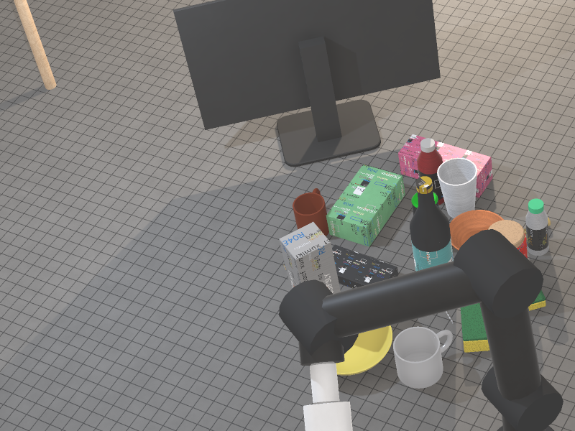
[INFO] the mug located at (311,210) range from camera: 3.0 metres
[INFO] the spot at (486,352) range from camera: 2.7 metres
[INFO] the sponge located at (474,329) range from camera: 2.7 metres
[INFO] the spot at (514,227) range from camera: 2.8 metres
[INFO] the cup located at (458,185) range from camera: 2.9 metres
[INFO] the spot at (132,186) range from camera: 3.2 metres
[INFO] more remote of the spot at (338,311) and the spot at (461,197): the spot at (461,197)
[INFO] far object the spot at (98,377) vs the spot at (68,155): the spot at (68,155)
